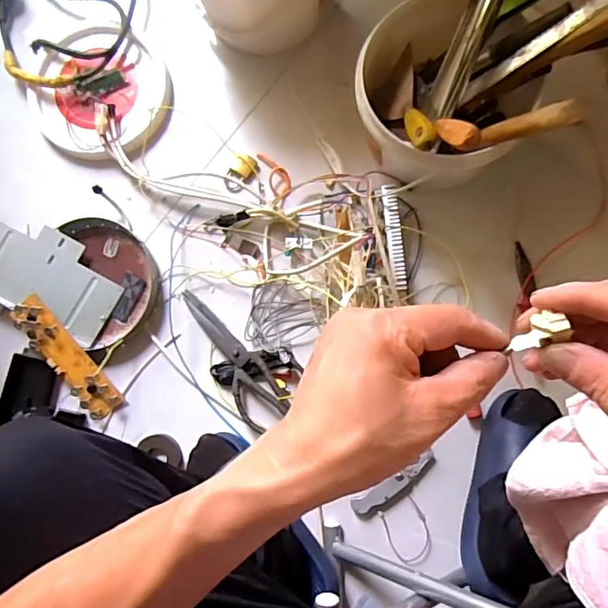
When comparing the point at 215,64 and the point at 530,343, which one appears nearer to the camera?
the point at 530,343

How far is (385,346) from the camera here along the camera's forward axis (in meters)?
0.241

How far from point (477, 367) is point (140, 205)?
2.231 ft

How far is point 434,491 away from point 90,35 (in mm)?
873

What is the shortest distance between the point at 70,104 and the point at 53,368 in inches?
16.42

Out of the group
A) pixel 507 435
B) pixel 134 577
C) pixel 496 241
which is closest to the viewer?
pixel 134 577

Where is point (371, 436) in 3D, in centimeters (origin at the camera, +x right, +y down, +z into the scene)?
(3.1, 6.1, 23.5)

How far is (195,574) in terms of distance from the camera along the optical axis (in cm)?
25.7

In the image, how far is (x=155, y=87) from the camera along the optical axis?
32.49 inches

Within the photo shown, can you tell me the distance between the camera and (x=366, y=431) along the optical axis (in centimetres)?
23.5

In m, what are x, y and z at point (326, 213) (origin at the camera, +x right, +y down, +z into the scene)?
(0.035, -0.138, 0.781)

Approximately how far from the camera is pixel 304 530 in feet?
2.318

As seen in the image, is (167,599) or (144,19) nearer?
(167,599)

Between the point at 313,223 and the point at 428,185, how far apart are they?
0.182m

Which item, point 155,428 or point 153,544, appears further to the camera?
point 155,428

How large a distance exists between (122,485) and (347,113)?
24.70 inches

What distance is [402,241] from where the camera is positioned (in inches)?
28.75

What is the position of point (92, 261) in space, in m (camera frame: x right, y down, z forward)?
(-0.331, -0.066, 0.809)

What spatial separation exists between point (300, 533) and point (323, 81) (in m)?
0.666

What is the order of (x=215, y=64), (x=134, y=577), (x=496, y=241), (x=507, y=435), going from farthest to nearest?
(x=215, y=64), (x=496, y=241), (x=507, y=435), (x=134, y=577)

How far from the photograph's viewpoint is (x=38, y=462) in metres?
0.330

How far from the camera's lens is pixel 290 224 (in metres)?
0.767

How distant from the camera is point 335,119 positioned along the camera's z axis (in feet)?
2.576
